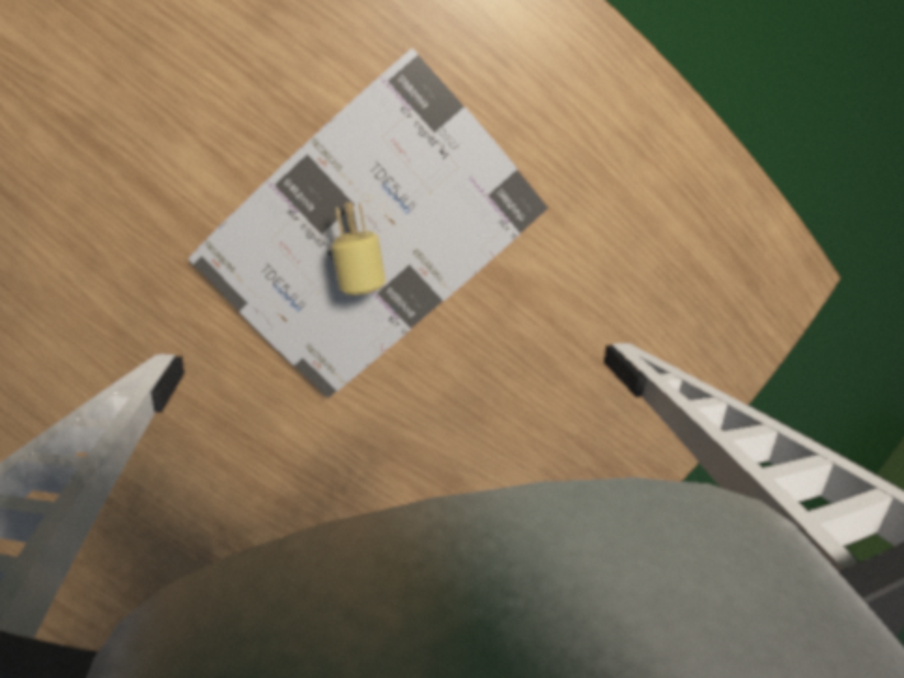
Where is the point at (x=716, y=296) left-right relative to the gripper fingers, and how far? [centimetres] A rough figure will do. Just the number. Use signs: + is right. +25
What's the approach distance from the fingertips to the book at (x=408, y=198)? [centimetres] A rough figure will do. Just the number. 22
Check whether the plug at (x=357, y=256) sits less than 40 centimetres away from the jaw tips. Yep.
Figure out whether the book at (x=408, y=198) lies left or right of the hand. right
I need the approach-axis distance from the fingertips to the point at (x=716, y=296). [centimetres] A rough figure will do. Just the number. 23
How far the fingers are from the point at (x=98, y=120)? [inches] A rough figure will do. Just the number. 12
